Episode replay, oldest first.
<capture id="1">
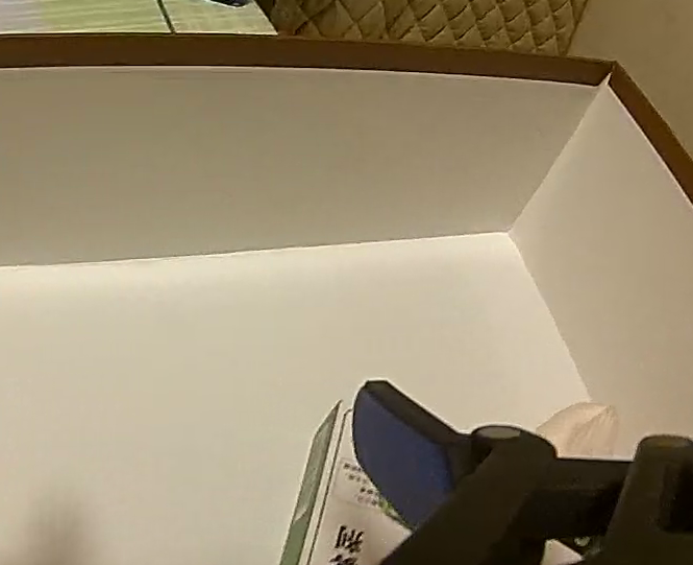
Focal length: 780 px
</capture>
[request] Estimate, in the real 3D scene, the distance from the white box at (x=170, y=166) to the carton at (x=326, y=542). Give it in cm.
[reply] 14.7
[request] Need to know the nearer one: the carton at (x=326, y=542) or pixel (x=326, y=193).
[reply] carton at (x=326, y=542)
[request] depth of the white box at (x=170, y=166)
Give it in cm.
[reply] 28.3
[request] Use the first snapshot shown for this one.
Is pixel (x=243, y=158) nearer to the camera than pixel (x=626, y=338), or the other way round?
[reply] pixel (x=243, y=158)
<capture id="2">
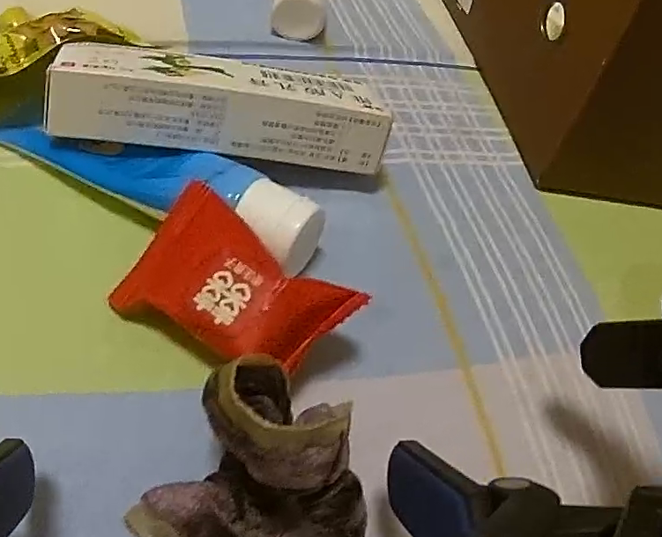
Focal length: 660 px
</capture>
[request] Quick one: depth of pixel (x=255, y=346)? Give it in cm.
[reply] 18.1
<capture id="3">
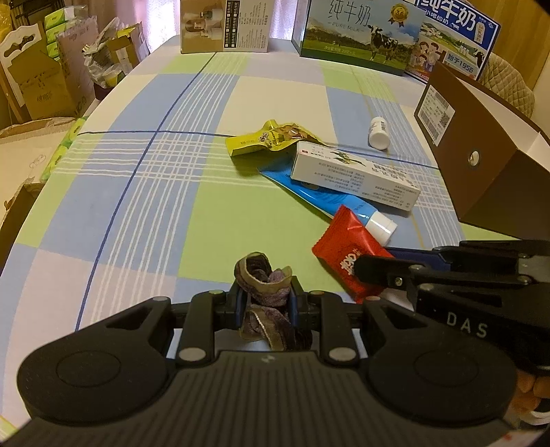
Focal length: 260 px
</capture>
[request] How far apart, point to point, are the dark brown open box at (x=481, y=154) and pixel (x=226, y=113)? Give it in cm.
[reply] 31.8
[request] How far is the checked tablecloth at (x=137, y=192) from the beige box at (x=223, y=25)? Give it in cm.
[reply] 40.0
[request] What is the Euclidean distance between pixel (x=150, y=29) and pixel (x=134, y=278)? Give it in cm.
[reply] 159.0
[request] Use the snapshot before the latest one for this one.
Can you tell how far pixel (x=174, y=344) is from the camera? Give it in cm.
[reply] 19.8
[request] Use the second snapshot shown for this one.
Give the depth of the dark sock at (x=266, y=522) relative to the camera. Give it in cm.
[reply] 14.3
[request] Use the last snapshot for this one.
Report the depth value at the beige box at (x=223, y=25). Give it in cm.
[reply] 39.7
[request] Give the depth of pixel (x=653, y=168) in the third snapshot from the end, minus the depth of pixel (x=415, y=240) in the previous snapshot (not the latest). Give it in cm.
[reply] 6.8
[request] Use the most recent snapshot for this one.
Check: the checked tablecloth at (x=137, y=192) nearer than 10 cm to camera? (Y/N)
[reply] N.
